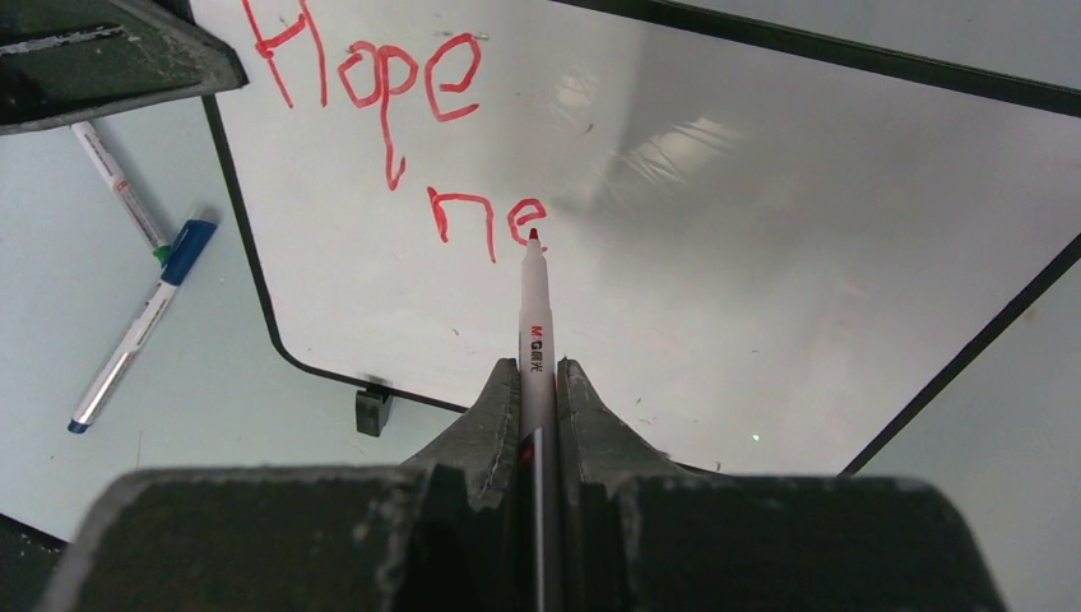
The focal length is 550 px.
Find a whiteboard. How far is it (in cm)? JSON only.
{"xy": [765, 218], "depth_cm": 18.8}
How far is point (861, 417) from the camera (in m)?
0.240
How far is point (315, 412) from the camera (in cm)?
31.7
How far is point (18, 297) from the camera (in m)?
0.324
